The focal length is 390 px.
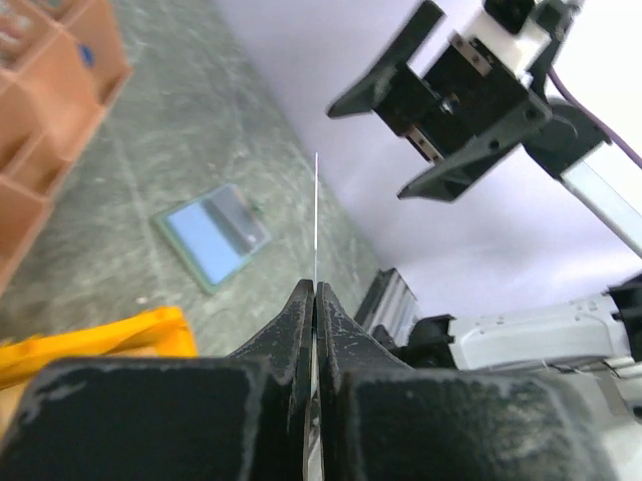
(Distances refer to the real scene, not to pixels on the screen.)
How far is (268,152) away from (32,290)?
16.75 inches

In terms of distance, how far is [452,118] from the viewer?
34.4 cm

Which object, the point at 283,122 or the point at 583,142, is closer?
the point at 583,142

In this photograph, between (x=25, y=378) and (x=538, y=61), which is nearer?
(x=25, y=378)

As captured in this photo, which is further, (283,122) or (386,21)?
(283,122)

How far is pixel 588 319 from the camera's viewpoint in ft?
1.44

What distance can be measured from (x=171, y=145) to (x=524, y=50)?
397mm

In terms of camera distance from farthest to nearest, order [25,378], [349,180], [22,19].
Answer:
[349,180]
[22,19]
[25,378]

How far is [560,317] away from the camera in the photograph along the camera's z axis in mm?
459

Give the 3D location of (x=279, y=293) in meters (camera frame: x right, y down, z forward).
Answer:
(-0.055, 0.068, 0.535)

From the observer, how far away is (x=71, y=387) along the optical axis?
0.04 m

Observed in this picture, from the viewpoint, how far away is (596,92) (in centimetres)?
58.1

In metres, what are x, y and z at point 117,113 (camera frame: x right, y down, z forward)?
(-0.233, -0.149, 0.448)

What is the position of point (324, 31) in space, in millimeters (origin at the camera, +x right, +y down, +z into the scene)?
(8, -391, 721)

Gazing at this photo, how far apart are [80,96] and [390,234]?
2.021 feet

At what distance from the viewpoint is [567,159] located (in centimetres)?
37.3

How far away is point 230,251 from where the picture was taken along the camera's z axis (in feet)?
1.59

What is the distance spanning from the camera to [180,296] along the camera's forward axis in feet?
1.35

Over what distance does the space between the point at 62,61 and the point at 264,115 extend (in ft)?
1.28

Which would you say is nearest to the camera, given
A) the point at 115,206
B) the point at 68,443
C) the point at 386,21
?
the point at 68,443

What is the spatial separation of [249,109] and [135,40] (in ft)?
0.66

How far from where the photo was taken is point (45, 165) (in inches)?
12.99

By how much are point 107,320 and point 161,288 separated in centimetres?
6.4
